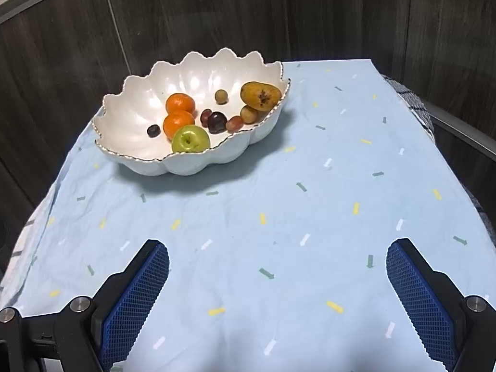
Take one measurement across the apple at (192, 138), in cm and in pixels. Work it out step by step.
True size ~ 4.6 cm
Opposite edges: (171, 139), (209, 138)
Size in the image = sqrt((209 - 171)**2 + (139 - 138)**2) = 38 px
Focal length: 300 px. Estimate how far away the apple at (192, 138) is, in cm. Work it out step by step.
Depth = focal length * true size / size in the image = 300 * 4.6 / 38 = 36.3 cm
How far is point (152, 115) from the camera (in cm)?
45.3
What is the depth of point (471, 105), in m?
0.432
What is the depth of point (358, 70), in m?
0.519
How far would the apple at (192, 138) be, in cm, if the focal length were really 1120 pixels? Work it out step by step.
Depth = focal length * true size / size in the image = 1120 * 4.6 / 38 = 135.6 cm
